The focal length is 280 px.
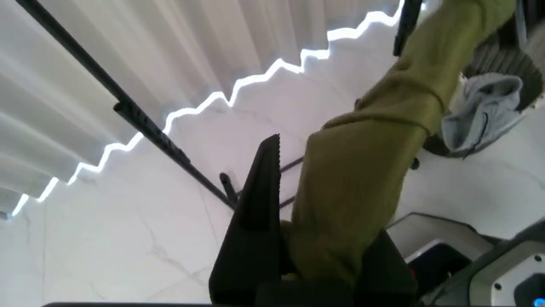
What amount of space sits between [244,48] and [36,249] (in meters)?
1.399

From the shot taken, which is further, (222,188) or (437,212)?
(222,188)

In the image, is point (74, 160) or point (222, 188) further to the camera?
point (74, 160)

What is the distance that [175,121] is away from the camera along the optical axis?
1512mm

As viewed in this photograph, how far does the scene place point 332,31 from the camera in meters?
1.541

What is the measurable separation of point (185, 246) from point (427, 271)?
2.961 feet

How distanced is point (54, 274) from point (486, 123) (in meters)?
1.718

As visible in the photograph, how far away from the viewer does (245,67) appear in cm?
148.6

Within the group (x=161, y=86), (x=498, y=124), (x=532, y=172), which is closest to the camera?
(x=498, y=124)

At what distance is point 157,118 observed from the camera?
1452 mm

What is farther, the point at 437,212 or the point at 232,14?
the point at 232,14

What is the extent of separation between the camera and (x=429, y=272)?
0.691 metres

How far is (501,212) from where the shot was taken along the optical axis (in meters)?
0.978

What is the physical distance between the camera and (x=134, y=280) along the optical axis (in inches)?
44.87

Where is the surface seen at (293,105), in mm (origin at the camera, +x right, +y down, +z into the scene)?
(116, -250, 1399)

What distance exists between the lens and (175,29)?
3.793ft

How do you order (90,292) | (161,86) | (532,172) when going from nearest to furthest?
(532,172) → (90,292) → (161,86)

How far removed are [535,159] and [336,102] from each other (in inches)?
31.30

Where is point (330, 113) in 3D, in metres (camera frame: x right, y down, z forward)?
(0.290, -0.196, 1.322)

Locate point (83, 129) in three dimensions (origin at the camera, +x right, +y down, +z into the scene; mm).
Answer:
(-927, -127, 1358)

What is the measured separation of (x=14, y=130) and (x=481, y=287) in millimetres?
1626

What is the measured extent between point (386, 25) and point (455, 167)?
0.897 m

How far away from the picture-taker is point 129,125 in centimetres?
142.6
